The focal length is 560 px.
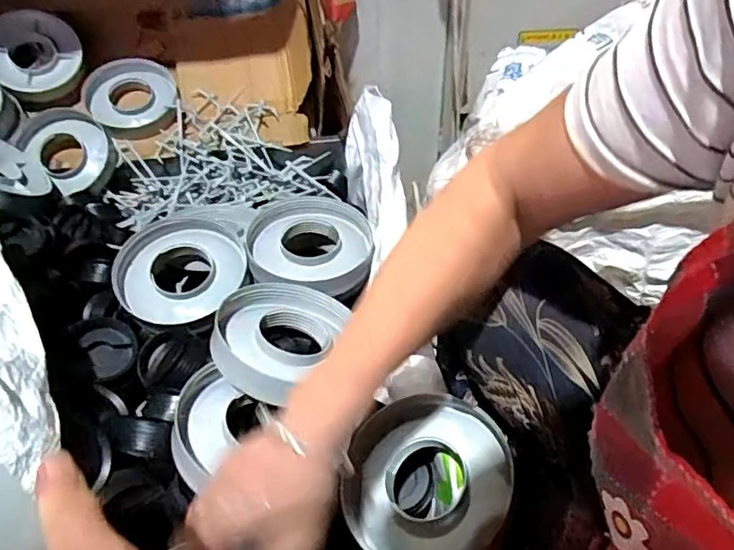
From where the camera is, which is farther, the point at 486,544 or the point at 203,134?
the point at 203,134

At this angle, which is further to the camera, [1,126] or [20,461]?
[1,126]

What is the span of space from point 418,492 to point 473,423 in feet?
0.413

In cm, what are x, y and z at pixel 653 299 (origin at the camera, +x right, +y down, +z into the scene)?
(29.8, 2.6, 57.4)

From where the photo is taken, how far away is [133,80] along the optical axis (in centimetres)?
107.0

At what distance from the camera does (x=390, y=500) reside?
0.496 metres

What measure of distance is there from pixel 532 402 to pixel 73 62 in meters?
1.031

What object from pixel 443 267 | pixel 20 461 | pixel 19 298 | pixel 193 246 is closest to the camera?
pixel 443 267

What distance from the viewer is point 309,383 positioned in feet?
1.203

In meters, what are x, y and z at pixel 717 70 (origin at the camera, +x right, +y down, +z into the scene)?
(0.137, -0.080, 0.217)

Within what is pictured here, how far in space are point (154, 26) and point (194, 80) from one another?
6.40 inches

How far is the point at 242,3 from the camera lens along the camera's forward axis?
1.179 meters

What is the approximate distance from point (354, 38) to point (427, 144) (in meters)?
0.283

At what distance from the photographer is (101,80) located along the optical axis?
105.3 cm

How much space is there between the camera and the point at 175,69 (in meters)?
1.106

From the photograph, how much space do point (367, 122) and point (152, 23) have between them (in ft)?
1.793

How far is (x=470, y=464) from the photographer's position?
496mm

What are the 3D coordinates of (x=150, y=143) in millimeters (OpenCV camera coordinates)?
(-388, -236, 1021)

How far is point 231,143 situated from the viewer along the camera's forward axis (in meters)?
1.007

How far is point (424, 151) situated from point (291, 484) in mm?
954

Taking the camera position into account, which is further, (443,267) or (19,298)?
(19,298)

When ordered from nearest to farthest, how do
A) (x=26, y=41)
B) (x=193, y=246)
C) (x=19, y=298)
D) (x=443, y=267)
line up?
(x=443, y=267) → (x=19, y=298) → (x=193, y=246) → (x=26, y=41)

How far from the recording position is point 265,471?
1.120ft
